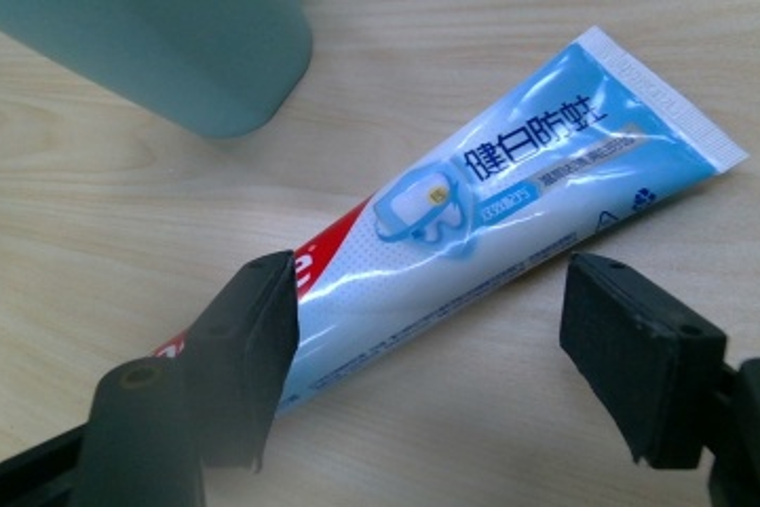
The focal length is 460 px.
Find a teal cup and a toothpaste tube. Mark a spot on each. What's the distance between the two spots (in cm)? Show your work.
Teal cup: at (205, 58), depth ~ 14.9 cm
Toothpaste tube: at (594, 142), depth ~ 12.5 cm
Offset across the image ~ 12.1 cm
Depth offset = 14.9 - 12.5 = 2.4 cm
Distance = sqrt(offset across the image**2 + depth offset**2) = sqrt(12.1**2 + 2.4**2) = 12.3 cm
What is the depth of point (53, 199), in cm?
22.7
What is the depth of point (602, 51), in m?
0.135
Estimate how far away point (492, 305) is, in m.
0.138
